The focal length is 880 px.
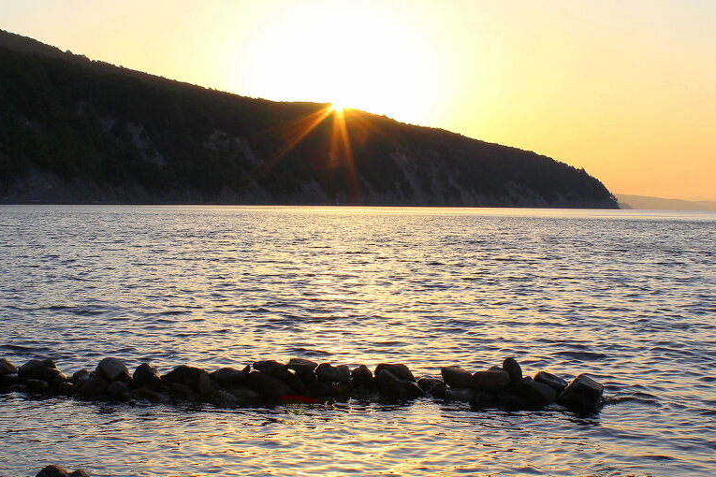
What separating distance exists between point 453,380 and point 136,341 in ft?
32.7

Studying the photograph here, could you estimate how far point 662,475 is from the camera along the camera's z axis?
1313 centimetres

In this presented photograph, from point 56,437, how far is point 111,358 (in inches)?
169

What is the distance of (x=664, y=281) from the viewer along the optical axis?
164 ft

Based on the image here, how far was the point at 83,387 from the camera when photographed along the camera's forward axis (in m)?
17.7

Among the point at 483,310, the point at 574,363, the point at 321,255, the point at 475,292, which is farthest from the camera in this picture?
the point at 321,255

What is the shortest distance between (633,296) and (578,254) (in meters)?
35.7

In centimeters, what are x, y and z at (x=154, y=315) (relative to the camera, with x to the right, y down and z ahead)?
(-706, 268, 3019)

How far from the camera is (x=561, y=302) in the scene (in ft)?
126

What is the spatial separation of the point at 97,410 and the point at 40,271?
30.0 metres

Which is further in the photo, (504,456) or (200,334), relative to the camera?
(200,334)

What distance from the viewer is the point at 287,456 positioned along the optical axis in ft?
45.0

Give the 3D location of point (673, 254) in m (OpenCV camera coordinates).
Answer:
(28.25, 1.54, 80.39)

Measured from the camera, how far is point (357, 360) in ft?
75.2

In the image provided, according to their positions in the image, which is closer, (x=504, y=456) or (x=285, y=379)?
(x=504, y=456)

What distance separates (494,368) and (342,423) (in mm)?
4430

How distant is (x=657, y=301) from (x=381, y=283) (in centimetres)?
1338

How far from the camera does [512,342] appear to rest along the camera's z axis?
2646cm

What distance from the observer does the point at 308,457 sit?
13714mm

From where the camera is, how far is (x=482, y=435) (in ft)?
51.1

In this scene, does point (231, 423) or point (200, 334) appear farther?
point (200, 334)

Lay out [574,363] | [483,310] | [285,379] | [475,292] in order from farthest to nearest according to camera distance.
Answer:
[475,292], [483,310], [574,363], [285,379]

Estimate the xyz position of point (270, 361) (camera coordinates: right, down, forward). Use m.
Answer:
(-1.94, 2.71, 19.16)
